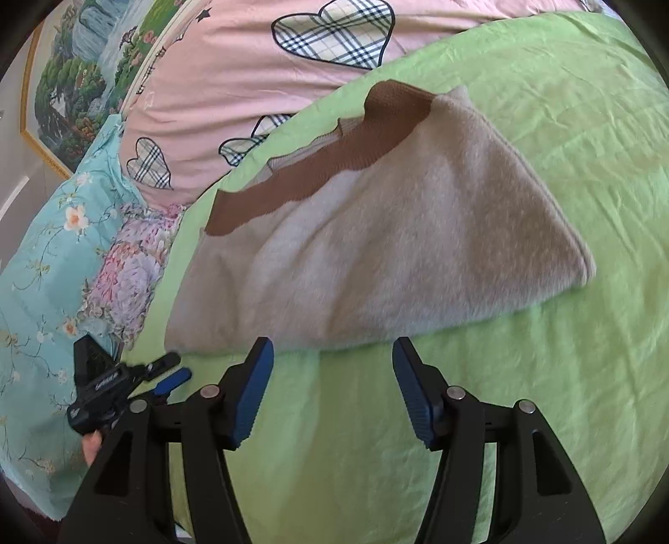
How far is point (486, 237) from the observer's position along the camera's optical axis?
118 mm

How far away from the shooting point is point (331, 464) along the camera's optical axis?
125mm

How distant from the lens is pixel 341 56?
32.2 centimetres

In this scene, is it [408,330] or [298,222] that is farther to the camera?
[298,222]

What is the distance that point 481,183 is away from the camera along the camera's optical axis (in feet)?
0.429

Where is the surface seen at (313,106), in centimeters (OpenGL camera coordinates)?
(-3.3, 30.8, -39.4)

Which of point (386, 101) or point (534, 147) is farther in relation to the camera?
point (386, 101)

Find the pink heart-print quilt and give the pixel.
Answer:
(234, 63)

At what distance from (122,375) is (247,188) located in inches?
13.25

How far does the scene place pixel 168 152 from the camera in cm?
49.4

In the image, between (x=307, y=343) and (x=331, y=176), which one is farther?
(x=331, y=176)

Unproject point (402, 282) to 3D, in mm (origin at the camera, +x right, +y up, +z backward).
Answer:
(40, -4, -143)

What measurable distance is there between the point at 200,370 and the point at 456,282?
0.931ft

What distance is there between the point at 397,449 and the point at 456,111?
0.806 feet

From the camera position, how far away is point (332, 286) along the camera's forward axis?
0.600ft

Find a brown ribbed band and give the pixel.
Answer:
(318,172)

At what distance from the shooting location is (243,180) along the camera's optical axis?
0.475 m

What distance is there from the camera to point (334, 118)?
1.177 ft

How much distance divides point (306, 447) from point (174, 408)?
0.105 metres
